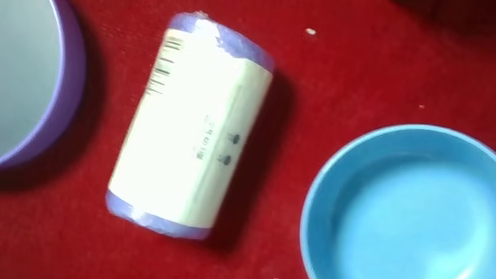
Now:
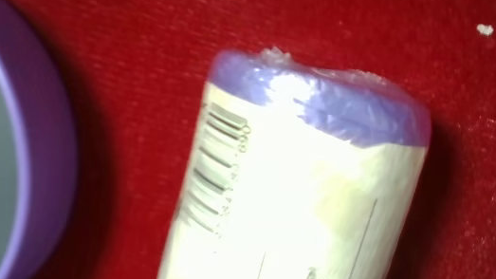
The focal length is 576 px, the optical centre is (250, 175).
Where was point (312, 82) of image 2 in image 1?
[215, 24]
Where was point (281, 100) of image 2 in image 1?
[199, 30]
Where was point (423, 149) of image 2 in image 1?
[267, 71]
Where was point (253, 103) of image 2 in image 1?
[187, 32]
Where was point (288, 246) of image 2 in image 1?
[197, 101]
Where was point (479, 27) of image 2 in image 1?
[308, 29]
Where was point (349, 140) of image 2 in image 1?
[229, 53]
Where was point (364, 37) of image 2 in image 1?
[252, 29]
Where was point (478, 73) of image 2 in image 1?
[307, 53]
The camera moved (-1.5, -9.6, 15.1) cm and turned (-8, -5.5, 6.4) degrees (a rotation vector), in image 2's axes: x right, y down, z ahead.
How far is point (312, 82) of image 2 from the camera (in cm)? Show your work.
In image 1: (215, 24)
Lens distortion: small
Corrected for the turn = (215, 24) rotated by (8, 5.5, -6.4) degrees = (248, -63)
Parallax in y = -63 - 82 = -145 px
Pixels from centre = -63 - 175 = -238 px
Depth = (focal length * move down - pixels from centre * move ahead) / parallax = (576 * (-9.6) - (-238) * 15.1) / (-145) = (-5529.6 - (-3593.8)) / (-145) = -1935.8 / (-145) = 13.4 cm
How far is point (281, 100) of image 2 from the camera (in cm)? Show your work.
In image 1: (199, 30)
Lens distortion: small
Corrected for the turn = (199, 30) rotated by (8, 5.5, -6.4) degrees = (232, -54)
Parallax in y = -54 - 100 = -154 px
Pixels from centre = -54 - 175 = -229 px
Depth = (focal length * move down - pixels from centre * move ahead) / parallax = (576 * (-9.6) - (-229) * 15.1) / (-154) = (-5529.6 - (-3457.9)) / (-154) = -2071.7 / (-154) = 13.5 cm
